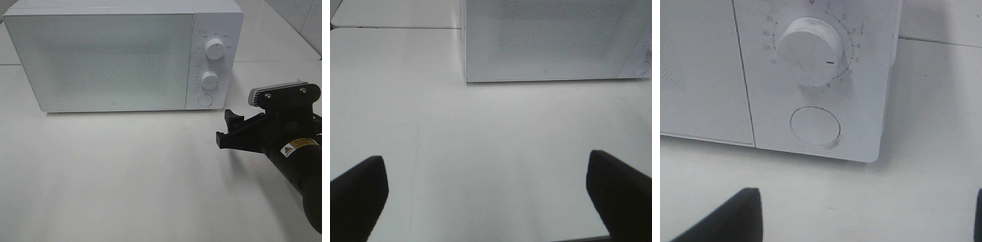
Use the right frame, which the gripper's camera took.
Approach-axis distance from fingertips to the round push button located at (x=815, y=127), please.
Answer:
roughly 14.6 cm
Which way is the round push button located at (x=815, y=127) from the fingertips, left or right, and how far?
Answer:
left 3.6 cm
